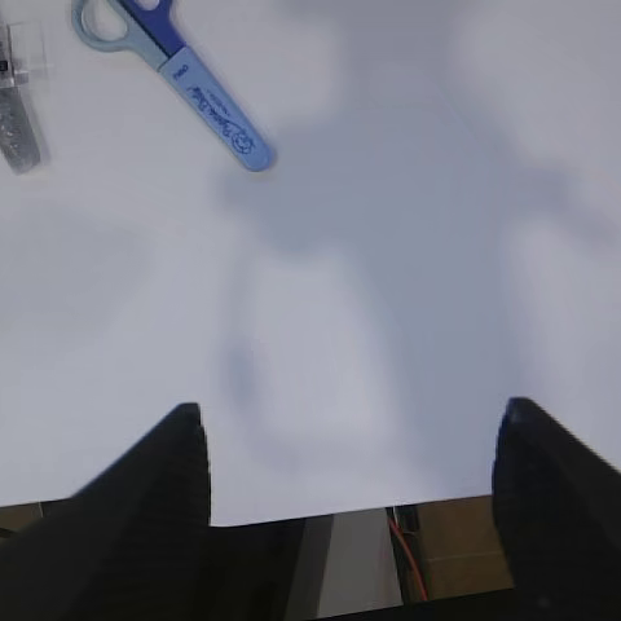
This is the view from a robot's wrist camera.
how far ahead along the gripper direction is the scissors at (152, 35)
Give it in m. approximately 0.235 m
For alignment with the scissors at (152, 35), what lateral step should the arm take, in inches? left: 3.6 in
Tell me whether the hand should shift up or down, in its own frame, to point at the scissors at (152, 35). up
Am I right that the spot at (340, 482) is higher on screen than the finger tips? no
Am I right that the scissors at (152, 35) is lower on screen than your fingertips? no
